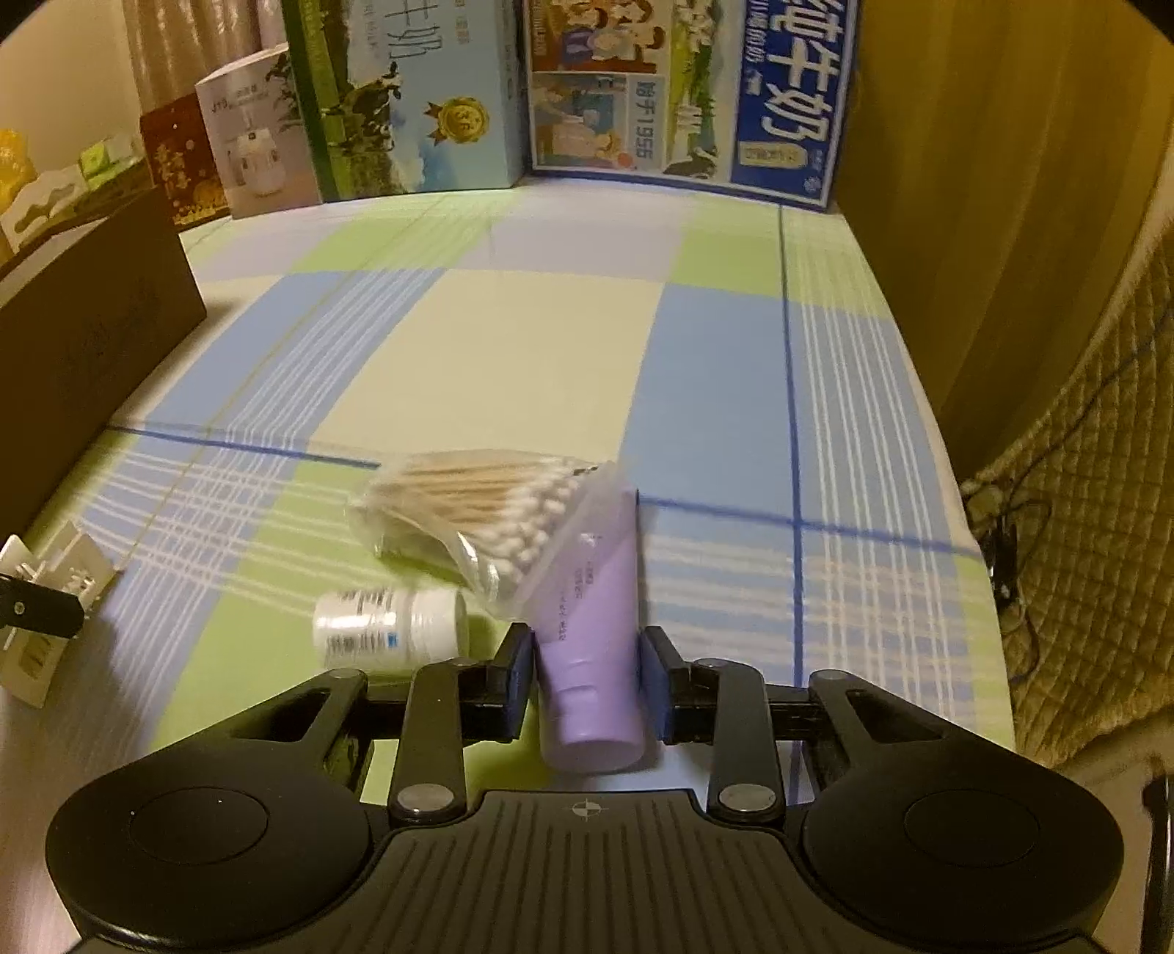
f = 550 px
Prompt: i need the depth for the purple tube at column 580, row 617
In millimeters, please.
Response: The camera is 140 mm from the purple tube at column 580, row 617.

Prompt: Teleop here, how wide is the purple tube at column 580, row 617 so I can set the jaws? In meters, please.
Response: It's about 0.03 m across.

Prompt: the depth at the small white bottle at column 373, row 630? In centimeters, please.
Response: Looks like 16 cm.

